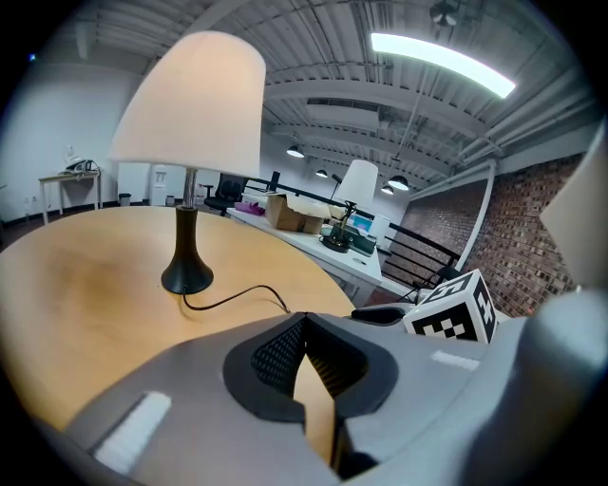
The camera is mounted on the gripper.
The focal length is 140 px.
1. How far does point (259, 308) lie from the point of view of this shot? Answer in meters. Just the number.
0.227
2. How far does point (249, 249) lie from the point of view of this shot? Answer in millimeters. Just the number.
419
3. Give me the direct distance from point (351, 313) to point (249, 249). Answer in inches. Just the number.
12.9
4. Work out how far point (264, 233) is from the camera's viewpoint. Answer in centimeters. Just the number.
58.1
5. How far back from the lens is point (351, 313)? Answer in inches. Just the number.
9.2
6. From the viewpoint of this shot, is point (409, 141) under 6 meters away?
Yep.
